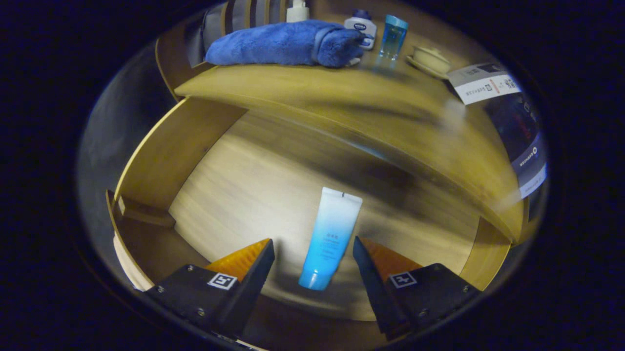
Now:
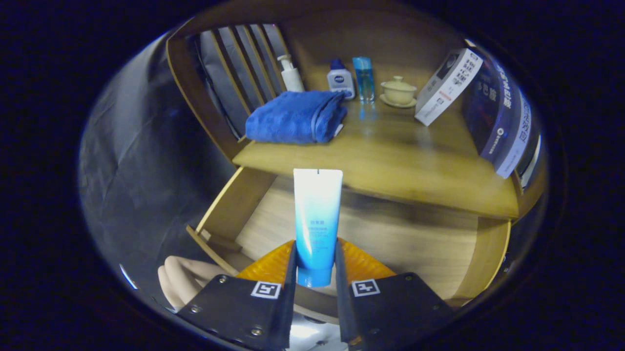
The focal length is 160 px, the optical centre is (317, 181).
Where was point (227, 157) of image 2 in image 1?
[175, 86]
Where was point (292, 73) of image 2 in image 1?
[301, 10]
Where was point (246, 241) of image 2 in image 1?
[181, 212]
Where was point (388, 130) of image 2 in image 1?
[422, 88]
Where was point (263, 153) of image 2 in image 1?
[221, 77]
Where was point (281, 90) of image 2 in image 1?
[281, 23]
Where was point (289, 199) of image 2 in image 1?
[249, 154]
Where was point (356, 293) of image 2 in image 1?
on the gripper
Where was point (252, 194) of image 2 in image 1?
[196, 142]
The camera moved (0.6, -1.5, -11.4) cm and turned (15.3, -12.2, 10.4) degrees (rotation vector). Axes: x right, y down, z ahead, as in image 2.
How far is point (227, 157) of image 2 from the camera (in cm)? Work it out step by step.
In image 1: (175, 86)
Lens distortion: too large to triangulate
Depth ~ 27.5 cm
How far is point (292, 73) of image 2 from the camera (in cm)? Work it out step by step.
In image 1: (301, 10)
Lens distortion: too large to triangulate
Depth ~ 30.3 cm
